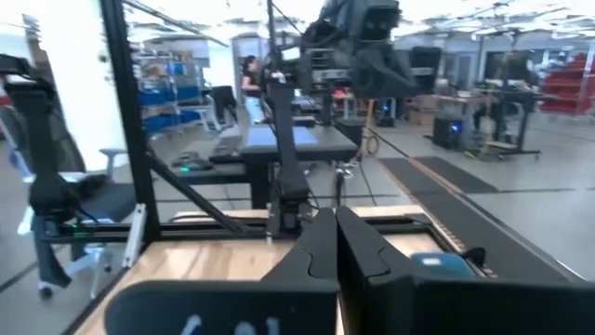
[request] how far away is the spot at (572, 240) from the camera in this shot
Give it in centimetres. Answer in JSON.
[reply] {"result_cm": 243.4}
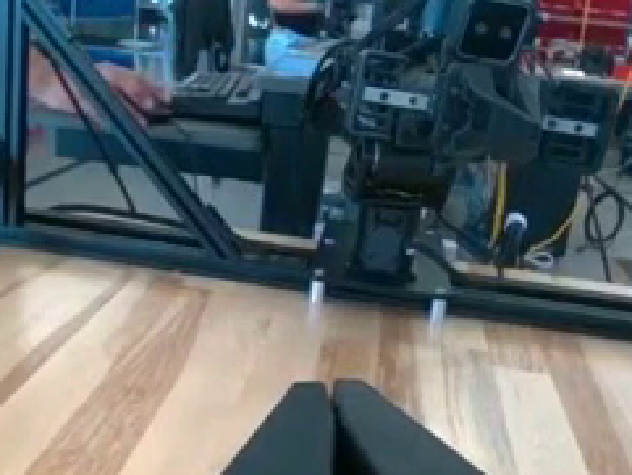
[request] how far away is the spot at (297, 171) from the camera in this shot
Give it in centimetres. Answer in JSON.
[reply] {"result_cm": 116.2}
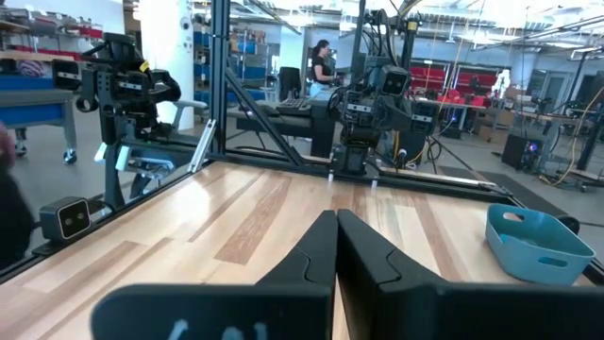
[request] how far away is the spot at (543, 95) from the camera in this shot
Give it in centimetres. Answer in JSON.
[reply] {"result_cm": 428.9}
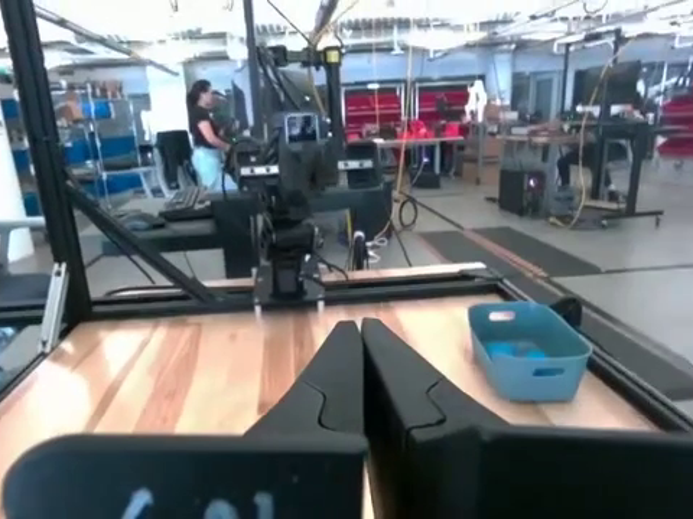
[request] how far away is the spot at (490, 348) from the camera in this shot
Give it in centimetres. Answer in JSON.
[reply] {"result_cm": 64.5}
